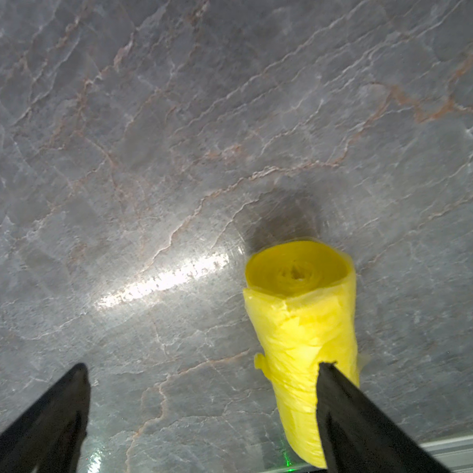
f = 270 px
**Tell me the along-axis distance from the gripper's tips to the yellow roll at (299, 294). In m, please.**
0.026 m.

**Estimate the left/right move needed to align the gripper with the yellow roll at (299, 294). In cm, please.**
Right by 4.1 cm.

